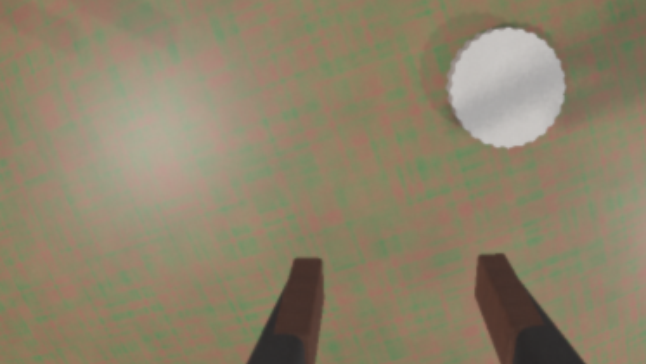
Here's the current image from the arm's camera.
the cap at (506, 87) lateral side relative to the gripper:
right
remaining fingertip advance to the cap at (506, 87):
11 centimetres
